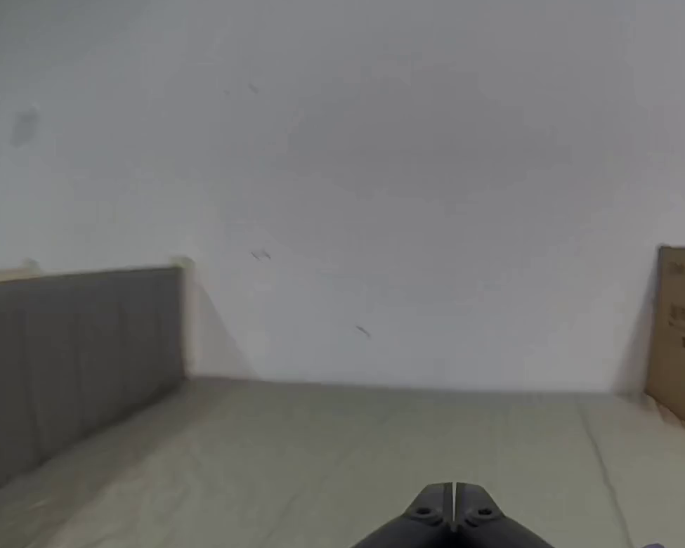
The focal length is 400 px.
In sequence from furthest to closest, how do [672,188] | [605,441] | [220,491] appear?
[672,188]
[605,441]
[220,491]

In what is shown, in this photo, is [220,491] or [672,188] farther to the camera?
[672,188]

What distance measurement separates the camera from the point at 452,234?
1127mm

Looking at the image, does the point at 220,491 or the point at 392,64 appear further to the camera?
the point at 392,64

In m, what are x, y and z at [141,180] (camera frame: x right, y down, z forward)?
(-0.734, -0.335, 1.333)

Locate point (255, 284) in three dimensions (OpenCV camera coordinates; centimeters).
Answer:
(-27.5, 2.8, 125.3)

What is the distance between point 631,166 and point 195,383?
1.54 meters

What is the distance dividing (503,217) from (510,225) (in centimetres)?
3.1

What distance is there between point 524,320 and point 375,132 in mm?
725

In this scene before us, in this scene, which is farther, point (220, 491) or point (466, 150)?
point (466, 150)

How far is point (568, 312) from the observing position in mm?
1058

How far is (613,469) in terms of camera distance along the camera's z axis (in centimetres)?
56.9

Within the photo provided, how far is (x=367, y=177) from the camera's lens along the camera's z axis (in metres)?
1.17

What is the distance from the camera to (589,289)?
1.04 metres

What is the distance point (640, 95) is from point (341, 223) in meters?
1.07

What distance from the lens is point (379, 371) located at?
118.2 centimetres

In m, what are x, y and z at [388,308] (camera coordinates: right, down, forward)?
(0.133, 0.102, 1.172)

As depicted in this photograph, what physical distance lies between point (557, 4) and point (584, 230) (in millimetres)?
810

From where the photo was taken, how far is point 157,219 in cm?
132.0

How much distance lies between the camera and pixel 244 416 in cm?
94.0

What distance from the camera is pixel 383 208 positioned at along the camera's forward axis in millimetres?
1166

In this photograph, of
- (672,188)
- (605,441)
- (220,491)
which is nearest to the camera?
(220,491)

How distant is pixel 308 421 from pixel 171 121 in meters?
1.10
